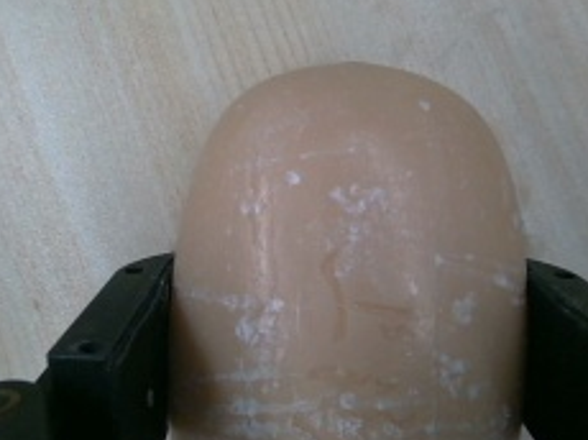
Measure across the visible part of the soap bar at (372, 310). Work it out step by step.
Real size ~ 5.0 cm
Edge pixels: (172, 310), (522, 310)
Size in the image = 522 - 172 = 350 px
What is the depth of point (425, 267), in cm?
7.1
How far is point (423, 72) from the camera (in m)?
0.11
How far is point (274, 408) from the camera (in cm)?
7.0
